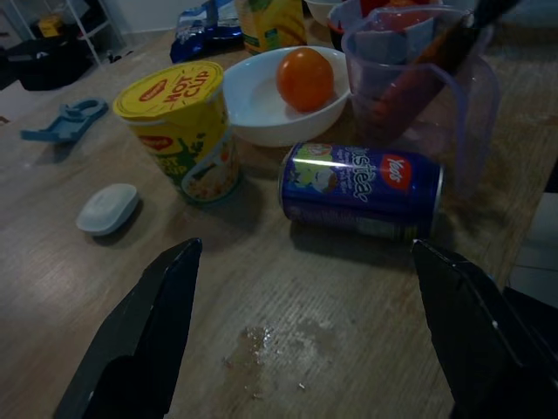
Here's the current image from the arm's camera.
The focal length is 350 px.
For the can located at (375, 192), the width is 61 millimeters.
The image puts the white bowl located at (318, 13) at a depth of 555 millimeters.
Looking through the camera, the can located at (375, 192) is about 243 millimeters away.
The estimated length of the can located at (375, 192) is 115 millimeters.
